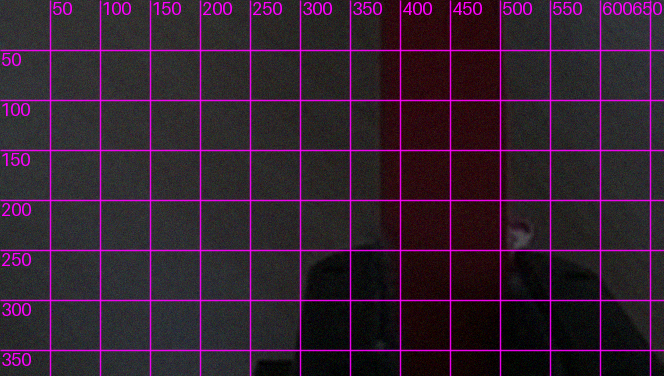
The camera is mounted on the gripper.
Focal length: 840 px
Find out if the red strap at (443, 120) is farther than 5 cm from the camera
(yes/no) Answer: yes
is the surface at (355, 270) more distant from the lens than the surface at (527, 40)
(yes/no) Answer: no
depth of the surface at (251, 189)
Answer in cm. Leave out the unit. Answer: 16.5
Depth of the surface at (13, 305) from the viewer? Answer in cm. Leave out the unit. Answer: 16.6
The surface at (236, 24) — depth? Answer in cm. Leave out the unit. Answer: 16.3
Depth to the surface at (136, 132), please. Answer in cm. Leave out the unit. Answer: 16.4
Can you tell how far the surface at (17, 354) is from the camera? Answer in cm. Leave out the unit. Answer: 16.7
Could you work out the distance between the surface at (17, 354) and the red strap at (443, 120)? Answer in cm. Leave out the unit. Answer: 11.0
